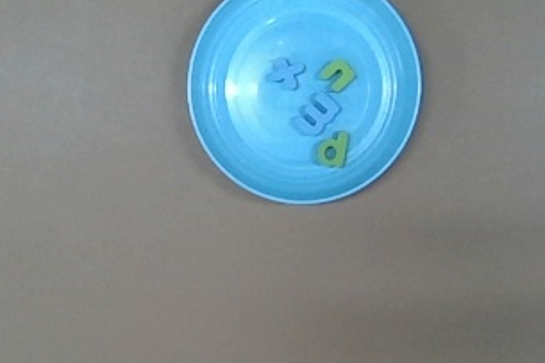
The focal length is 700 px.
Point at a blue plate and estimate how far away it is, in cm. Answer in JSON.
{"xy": [304, 74], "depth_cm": 60.9}
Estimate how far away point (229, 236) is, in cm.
63.5
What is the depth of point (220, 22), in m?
0.59
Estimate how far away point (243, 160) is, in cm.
61.3
